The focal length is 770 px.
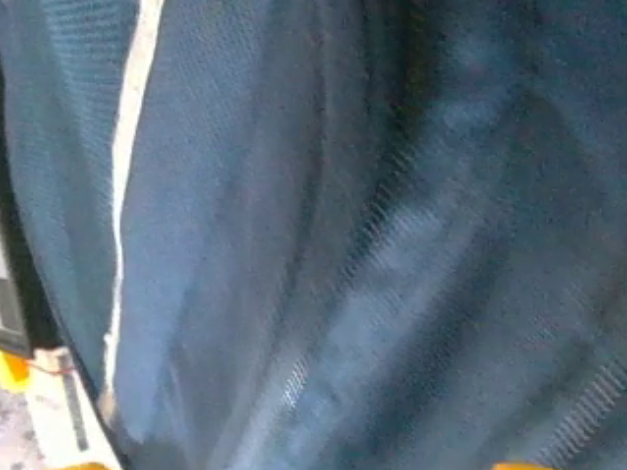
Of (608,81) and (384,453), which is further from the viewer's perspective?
(384,453)

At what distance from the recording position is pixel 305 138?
11.3 centimetres

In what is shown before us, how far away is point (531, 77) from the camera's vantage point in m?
0.102

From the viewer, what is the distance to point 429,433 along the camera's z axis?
0.143 meters

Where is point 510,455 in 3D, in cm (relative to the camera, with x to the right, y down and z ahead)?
(3.3, 3.7, 13.1)

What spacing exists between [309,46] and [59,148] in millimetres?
124

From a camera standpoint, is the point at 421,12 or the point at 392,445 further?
the point at 392,445

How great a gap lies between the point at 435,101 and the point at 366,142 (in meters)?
0.011

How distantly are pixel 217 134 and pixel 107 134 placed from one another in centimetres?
5.2

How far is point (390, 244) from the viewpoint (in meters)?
0.121

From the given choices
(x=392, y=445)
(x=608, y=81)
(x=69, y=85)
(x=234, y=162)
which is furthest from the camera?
(x=69, y=85)

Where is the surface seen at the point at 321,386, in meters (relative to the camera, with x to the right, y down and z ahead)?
(0.002, 0.030, 0.154)

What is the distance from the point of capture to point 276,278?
5.17 inches

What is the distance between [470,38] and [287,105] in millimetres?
28

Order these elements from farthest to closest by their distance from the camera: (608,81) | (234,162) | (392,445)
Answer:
1. (392,445)
2. (234,162)
3. (608,81)

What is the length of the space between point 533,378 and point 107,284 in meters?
0.131

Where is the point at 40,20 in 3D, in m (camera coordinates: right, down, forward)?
(-0.067, -0.053, 0.186)

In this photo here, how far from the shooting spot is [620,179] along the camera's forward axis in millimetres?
100

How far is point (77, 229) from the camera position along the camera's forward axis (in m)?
0.224

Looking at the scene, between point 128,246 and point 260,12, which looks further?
point 128,246

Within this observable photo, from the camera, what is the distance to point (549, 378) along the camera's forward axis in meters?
0.119

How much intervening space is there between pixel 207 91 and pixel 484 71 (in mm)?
47

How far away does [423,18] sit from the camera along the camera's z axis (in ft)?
0.328
